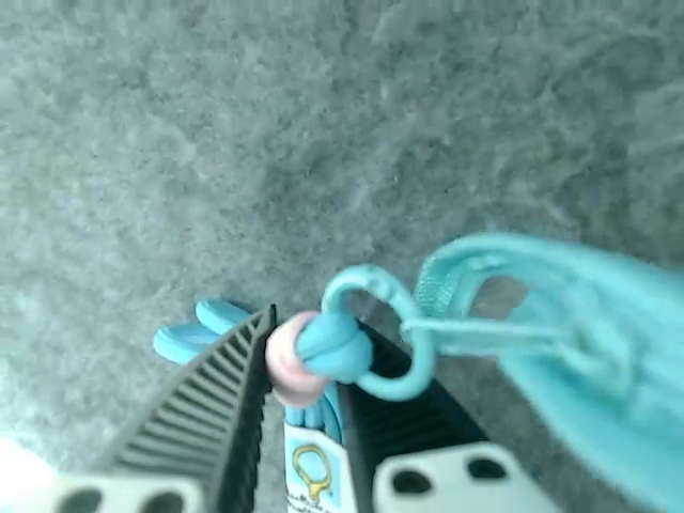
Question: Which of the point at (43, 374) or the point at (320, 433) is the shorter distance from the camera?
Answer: The point at (320, 433).

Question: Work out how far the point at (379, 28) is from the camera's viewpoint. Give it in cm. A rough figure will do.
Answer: About 13 cm.

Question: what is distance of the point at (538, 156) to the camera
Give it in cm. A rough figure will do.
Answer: About 14 cm.

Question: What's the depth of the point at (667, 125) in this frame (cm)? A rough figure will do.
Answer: About 13 cm.

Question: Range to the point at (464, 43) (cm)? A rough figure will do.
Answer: About 13 cm.

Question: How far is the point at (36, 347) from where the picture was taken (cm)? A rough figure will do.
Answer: About 15 cm.

